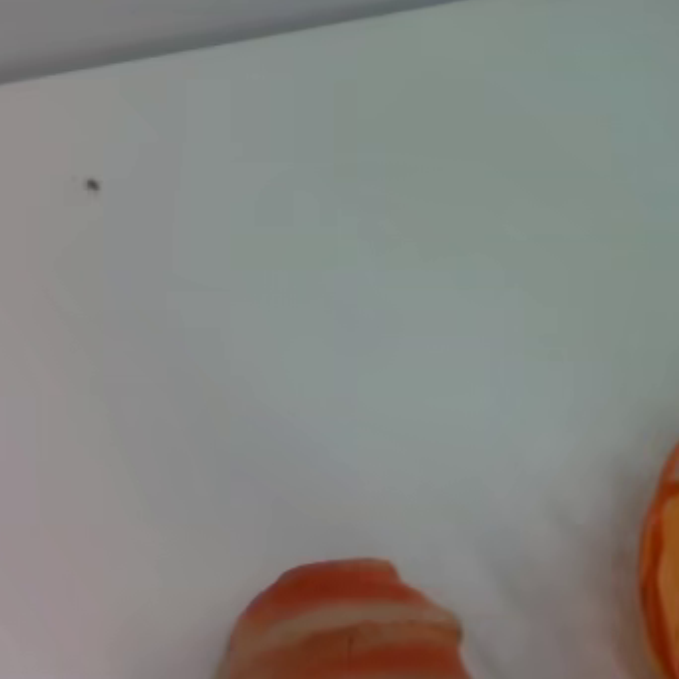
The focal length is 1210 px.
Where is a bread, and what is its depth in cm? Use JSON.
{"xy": [348, 656], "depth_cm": 26.9}
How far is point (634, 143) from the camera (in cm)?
52.7
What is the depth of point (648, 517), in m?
0.365
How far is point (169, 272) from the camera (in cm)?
38.7
